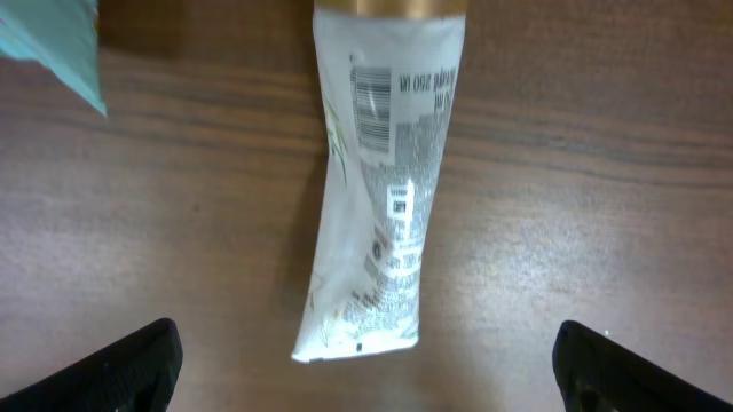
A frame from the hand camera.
In the wrist camera view, aligning the jaws with the tube at column 387, row 40 takes a move of 6 mm right and 70 mm up.
Distance from the claw tips to the mint-green soft packet is estimated at 143 mm.
Along the gripper's pointing direction, the tube at column 387, row 40 lies ahead of the fingertips by 38 mm.
